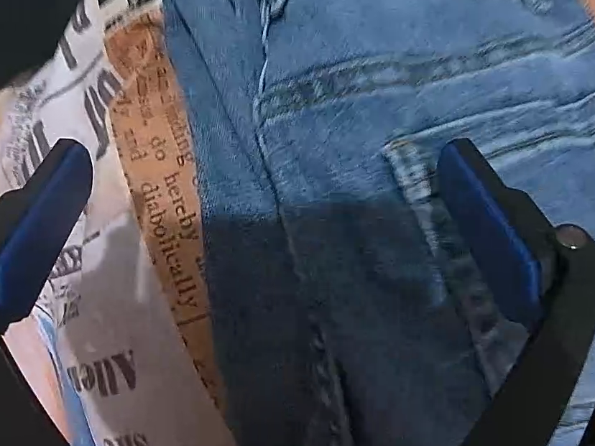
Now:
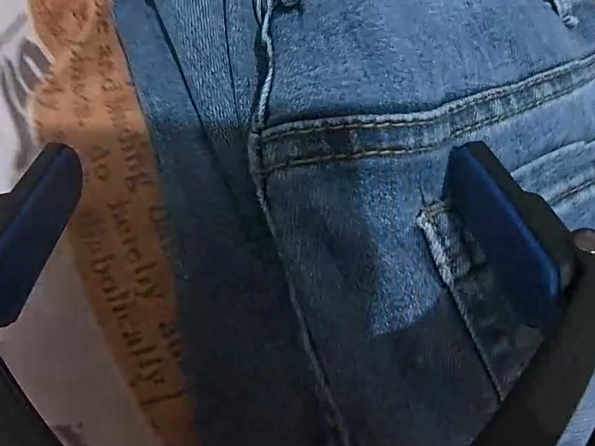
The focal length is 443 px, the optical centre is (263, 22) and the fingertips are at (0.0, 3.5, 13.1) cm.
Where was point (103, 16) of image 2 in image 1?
[158, 47]
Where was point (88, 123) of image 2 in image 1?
[150, 122]
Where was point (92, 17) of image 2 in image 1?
[150, 48]
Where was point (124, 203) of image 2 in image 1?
[175, 176]
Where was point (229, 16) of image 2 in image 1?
[239, 31]
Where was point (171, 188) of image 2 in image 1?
[205, 160]
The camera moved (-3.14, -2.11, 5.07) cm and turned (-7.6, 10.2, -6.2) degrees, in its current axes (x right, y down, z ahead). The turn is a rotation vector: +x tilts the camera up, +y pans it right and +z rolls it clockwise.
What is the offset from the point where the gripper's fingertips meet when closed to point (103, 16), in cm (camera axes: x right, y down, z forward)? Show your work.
Match in image 1: (158, 47)
Lens distortion: small
With the camera's turn undone = (158, 47) rotated by (7.6, -10.2, 6.2) degrees = (71, -29)
Disparity in y = -29 - 16 = -45 px
Pixels from centre = -29 - 22 = -51 px
Depth = (focal length · move down - pixels from centre · move ahead) / disparity = (443 · (-2.11) - (-51) · 5.07) / (-45) = (-934.73 - (-258.57)) / (-45) = -676.16 / (-45) = 15.0 cm
Right of the camera ≈ -5.7 cm
Down from the camera ≈ -0.2 cm
From the fingertips = (right, down, depth) - fingertips = (-5.7, -0.2, 15.0) - (0.0, 3.5, 13.1) = (-5.7, -3.7, 1.9) cm
Between the fingers? no
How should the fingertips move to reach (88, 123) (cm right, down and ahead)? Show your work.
Match in image 1: (150, 122)
Lens distortion: large, but it mostly cancels out here
With the camera's turn undone = (150, 122) rotated by (7.6, -10.2, 6.2) degrees = (57, 49)
Disparity in y = 49 - 123 = -74 px
Pixels from centre = 49 - 22 = 27 px
Depth = (focal length · move down - pixels from centre · move ahead) / disparity = (443 · (-2.11) - 27 · 5.07) / (-74) = (-934.73 - 136.89) / (-74) = -1071.62 / (-74) = 14.5 cm
Right of the camera ≈ -6.2 cm
Down from the camera ≈ 3.6 cm
From the fingertips = (right, down, depth) - fingertips = (-6.2, 3.6, 14.5) - (0.0, 3.5, 13.1) = (-6.2, 0.1, 1.4) cm
Between the fingers? no
